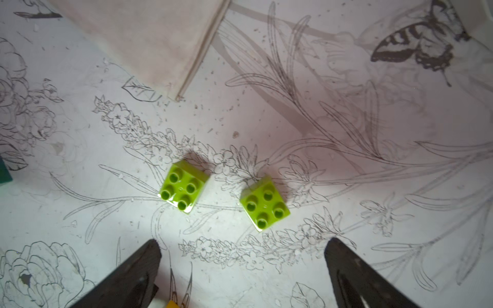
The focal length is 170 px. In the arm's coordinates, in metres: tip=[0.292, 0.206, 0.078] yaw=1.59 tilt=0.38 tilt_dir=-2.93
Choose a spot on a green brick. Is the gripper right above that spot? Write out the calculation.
Green brick: pixel (261, 199)
Going straight down, the gripper lands at: (247, 211)
Error right in the image ≈ 0.011 m
Error up in the image ≈ 0.009 m
Image right, in the arm's axes = (cos(yaw), sin(yaw)) = (cos(1.59), sin(1.59)) = (-0.019, 1.000)
Image up, in the arm's axes = (-sin(yaw), cos(yaw)) = (-1.000, -0.019)
Move = error right × image right + error up × image up = 0.011 × (-0.019, 1.000) + 0.009 × (-1.000, -0.019) = (-0.009, 0.011) m
New position = tip + move = (0.292, 0.206) + (-0.009, 0.011) = (0.283, 0.217) m
Length of the move = √((-0.009)² + 0.011²) = 0.014 m
Lined up (within 0.02 m)? 0.014 < 0.02, so yes
